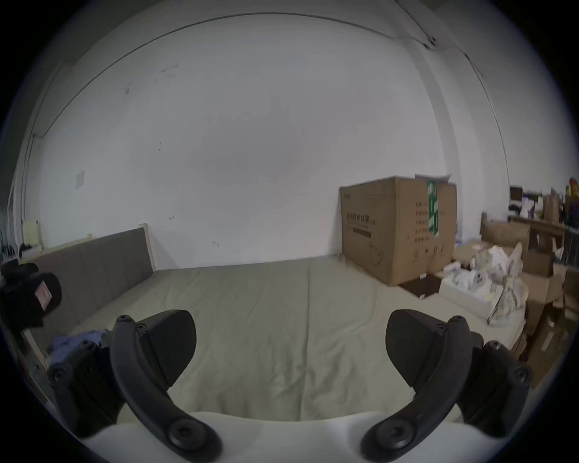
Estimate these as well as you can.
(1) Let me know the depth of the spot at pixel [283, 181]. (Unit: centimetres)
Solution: 114.5
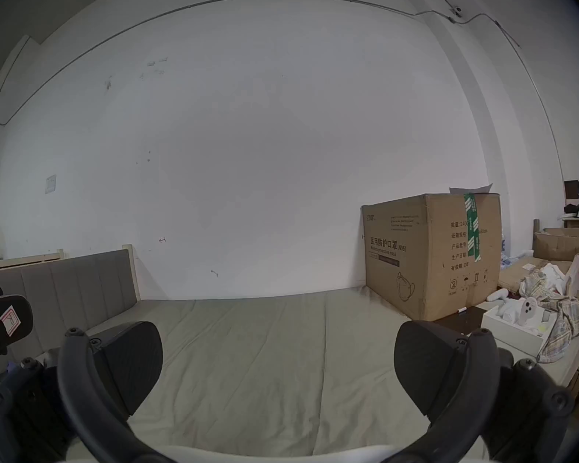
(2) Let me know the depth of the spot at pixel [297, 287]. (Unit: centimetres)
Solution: 123.0
